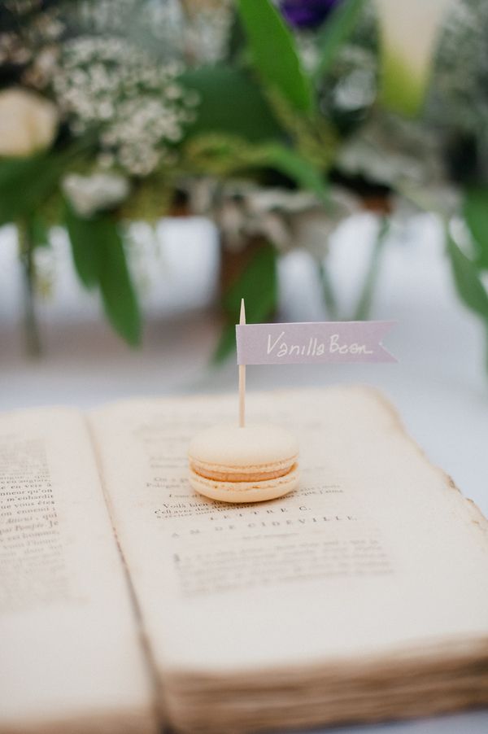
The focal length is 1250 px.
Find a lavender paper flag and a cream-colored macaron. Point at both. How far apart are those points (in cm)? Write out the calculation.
Lavender paper flag: at (312, 342), depth ~ 51.7 cm
Cream-colored macaron: at (243, 462), depth ~ 50.1 cm
Difference across the image ~ 5.6 cm
Depth difference = 51.7 - 50.1 = 1.6 cm
Total distance = sqrt(difference across the image**2 + depth difference**2) = sqrt(5.6**2 + 1.6**2) = 5.8 cm
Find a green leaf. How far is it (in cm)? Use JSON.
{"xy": [105, 269], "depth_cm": 69.9}
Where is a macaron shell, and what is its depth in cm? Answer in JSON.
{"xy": [243, 445], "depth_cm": 50.4}
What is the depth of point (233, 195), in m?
0.693
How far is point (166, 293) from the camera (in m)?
0.883
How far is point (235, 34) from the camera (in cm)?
75.7
